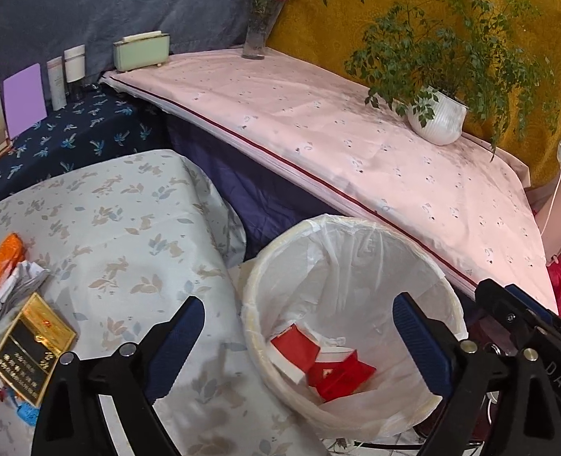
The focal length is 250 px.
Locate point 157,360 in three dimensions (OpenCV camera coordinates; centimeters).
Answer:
(-4.2, 4.4, 6.8)

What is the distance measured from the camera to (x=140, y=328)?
0.186 meters

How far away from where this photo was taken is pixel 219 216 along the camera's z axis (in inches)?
19.74

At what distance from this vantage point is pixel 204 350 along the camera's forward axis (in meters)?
0.184

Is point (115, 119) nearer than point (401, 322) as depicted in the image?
No

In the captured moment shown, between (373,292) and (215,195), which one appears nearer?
(373,292)

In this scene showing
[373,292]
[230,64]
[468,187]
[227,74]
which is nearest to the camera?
[373,292]

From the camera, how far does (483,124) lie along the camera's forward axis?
0.583 meters

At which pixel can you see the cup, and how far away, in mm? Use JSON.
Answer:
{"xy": [294, 351], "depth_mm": 357}

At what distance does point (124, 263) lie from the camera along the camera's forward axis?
0.225 m

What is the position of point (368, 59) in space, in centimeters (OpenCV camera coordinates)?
(21.0, -41.5, 48.4)

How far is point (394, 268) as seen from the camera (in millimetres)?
324

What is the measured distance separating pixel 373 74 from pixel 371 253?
432mm

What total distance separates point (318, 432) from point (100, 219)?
32.8 cm

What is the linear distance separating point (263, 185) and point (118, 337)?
494mm

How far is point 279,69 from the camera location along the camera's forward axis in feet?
2.470

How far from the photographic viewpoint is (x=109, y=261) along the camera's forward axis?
222 mm

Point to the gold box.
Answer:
[32,357]

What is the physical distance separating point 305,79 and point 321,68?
0.272m

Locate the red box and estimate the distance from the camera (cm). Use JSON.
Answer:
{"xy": [341, 374], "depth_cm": 33.5}

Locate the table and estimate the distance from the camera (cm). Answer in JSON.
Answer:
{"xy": [133, 221], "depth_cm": 26.4}
